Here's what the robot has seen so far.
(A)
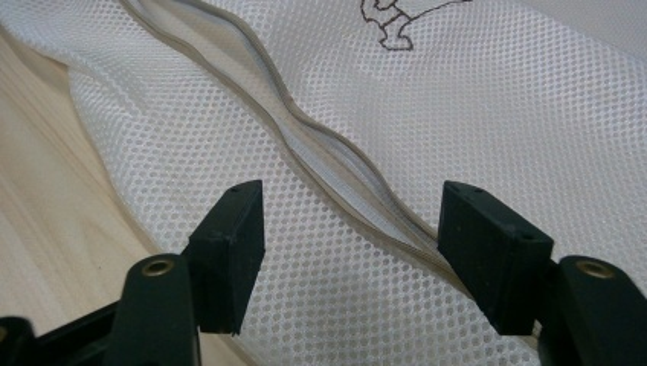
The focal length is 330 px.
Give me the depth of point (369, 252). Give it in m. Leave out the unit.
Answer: 0.140
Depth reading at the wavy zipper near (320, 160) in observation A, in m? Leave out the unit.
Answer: 0.161
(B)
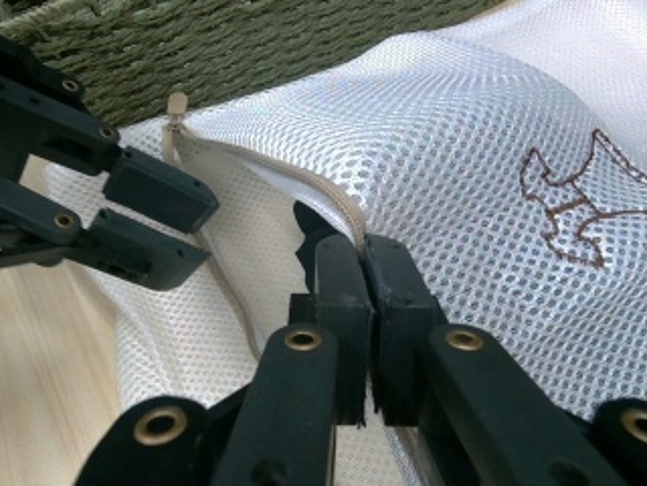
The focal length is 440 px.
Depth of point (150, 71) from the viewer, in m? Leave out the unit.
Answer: 0.244
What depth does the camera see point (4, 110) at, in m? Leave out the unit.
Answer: 0.142
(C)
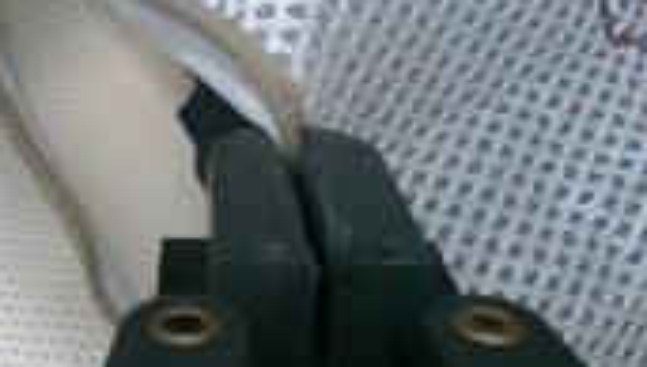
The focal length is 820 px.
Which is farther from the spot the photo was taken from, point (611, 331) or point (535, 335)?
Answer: point (611, 331)
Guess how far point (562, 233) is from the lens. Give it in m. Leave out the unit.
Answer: 0.158
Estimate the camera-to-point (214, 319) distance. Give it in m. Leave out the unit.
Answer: 0.073
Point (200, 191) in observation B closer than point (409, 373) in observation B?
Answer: No
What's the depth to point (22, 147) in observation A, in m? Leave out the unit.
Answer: 0.162
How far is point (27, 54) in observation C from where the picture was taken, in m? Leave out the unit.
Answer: 0.235
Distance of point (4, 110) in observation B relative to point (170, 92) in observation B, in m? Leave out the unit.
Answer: 0.126
